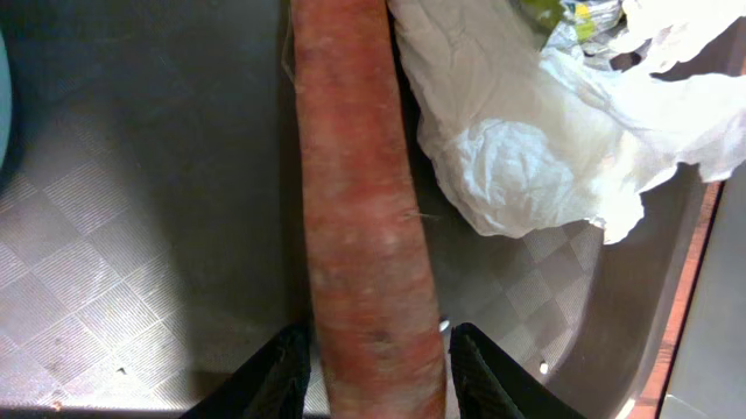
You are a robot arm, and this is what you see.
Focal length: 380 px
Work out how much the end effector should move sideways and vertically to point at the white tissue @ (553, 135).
Right: 3.3 centimeters, then up: 5.4 centimeters.

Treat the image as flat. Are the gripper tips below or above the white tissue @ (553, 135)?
Below.

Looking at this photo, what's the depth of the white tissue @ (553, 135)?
6.9 centimeters.

